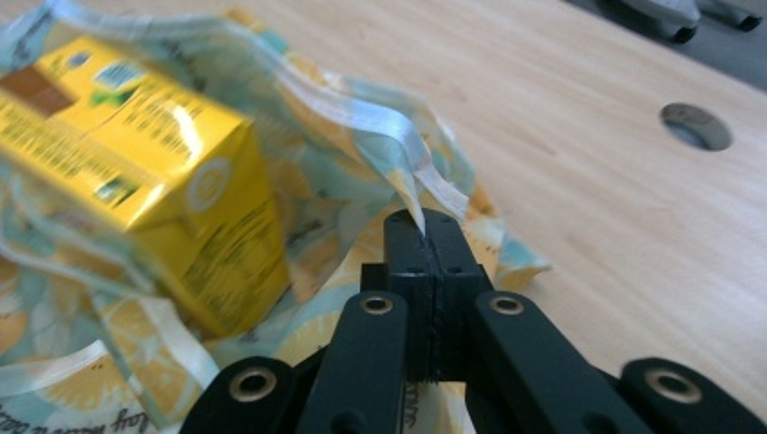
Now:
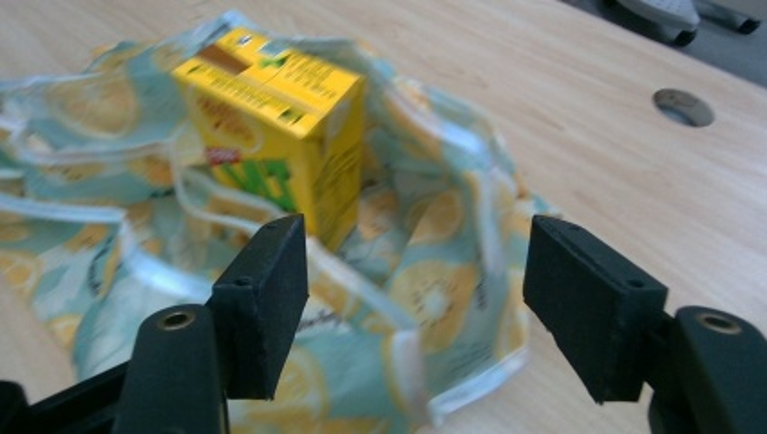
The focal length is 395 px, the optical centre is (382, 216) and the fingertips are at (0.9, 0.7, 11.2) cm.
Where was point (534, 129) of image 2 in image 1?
[520, 153]
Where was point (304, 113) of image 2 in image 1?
[140, 184]
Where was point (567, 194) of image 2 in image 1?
[557, 239]
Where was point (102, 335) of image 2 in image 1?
out of view
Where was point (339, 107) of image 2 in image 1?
[204, 170]
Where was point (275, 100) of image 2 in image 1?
[98, 162]
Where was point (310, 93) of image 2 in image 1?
[158, 149]
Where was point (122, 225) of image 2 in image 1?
out of view
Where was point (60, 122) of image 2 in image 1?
out of view
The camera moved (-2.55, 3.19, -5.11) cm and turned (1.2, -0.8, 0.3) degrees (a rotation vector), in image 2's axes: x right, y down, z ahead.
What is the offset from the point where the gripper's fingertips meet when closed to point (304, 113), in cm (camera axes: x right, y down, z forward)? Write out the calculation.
Same point in image 1: (140, 184)
Lens distortion: small
With the camera's turn undone = (140, 184) rotated by (-1.2, 0.8, -0.3) degrees = (148, 194)
Parallax in x = 148 - 304 = -156 px
Pixels from centre = 148 - 382 = -234 px
Depth = (focal length * move right - pixels from centre * move ahead) / parallax = (395 * (-2.55) - (-234) * (-5.11)) / (-156) = (-1007.25 - 1195.74) / (-156) = -2202.99 / (-156) = 14.1 cm
Right of the camera = (x - centre x) * depth / focal length = (304 - 382) * 14.1 / 395 = -2.8 cm
Down from the camera = (y - centre y) * depth / focal length = (113 - 216) * 14.1 / 395 = -3.7 cm
From the fingertips = (right, down, depth) - fingertips = (-2.8, -3.7, 14.1) - (0.9, 0.7, 11.2) = (-3.7, -4.4, 2.9) cm
If I closed now, would that point be between the fingertips? no
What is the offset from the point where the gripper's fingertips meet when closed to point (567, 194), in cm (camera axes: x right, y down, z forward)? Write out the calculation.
Same point in image 1: (557, 239)
Lens distortion: small
With the camera's turn undone = (557, 239) rotated by (-1.2, 0.8, -0.3) degrees = (564, 247)
Parallax in y = 247 - 194 = 53 px
Pixels from centre = 247 - 216 = 31 px
Depth = (focal length * move down - pixels from centre * move ahead) / parallax = (395 * 3.19 - 31 * (-5.11)) / 53 = (1260.05 - (-158.41)) / 53 = 1418.46 / 53 = 26.8 cm
Right of the camera = (x - centre x) * depth / focal length = (567 - 382) * 26.8 / 395 = 12.6 cm
Down from the camera = (y - centre y) * depth / focal length = (194 - 216) * 26.8 / 395 = -1.5 cm
From the fingertips = (right, down, depth) - fingertips = (12.6, -1.5, 26.8) - (0.9, 0.7, 11.2) = (11.7, -2.2, 15.6) cm
If I closed now, would that point be between the fingertips? no
